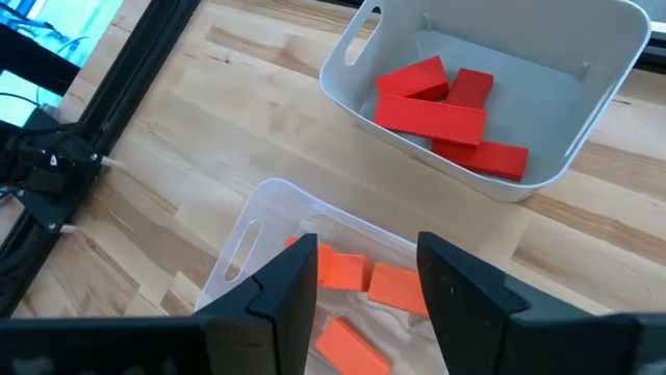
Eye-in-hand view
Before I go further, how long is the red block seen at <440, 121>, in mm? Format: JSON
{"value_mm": 90}

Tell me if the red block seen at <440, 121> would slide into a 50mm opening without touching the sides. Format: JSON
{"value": true}

